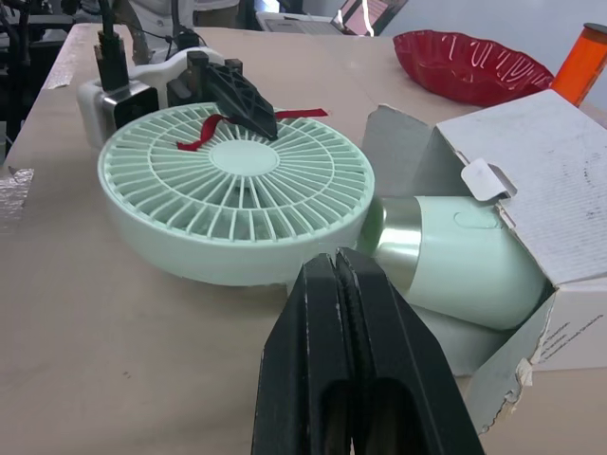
Camera-to-point at 404,167 range? (in cm) Answer in JSON.
Answer: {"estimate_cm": 30.3}
How far off is the point at 309,45 from the point at 404,167? (in cm) Answer in JSON.
Answer: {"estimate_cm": 42.6}
i need the depth for the point at 435,155
(in cm) Answer in JSON.
Answer: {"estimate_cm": 28.2}
How far does the camera sit from the point at 413,134? (in cm) Answer in JSON.
Answer: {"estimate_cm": 28.8}
What depth does the camera see the point at 156,243 at? (in cm) Answer in JSON.
Answer: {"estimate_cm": 16.4}
